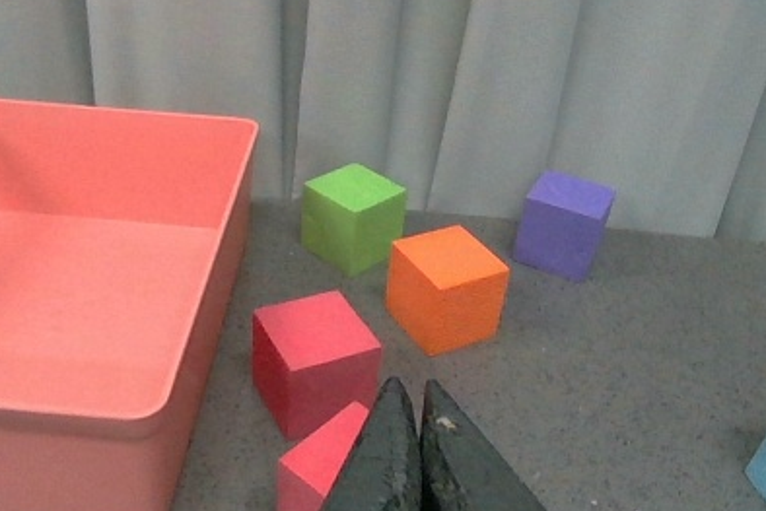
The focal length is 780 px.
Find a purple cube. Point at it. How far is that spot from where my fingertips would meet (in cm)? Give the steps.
Where the fingertips would meet: at (407, 406), depth ≈ 10.2 cm
Purple cube: at (566, 214), depth ≈ 61.0 cm
Forward = object depth - fingertip depth = 61.0 - 10.2 = 50.8 cm
Right of the fingertips ≈ 17.7 cm
Down from the fingertips ≈ -5.9 cm
Straight-line distance = √(forward² + right² + down²) = √(50.8² + 17.7² + (-5.9)²) = 54.1 cm
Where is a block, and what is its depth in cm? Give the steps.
Pixel: (444, 278)
Opposite edges: (386, 304), (507, 275)
Span in pixels = √((507 - 386)² + (304 - 275)²) = 124 px
Actual span ≈ 9.1 cm
Distance = focal length × actual span / span in pixels = 780 × 9.1 / 124 = 57.2 cm
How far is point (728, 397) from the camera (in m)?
0.528
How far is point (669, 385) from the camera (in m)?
0.535
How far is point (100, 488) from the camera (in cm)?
37.6
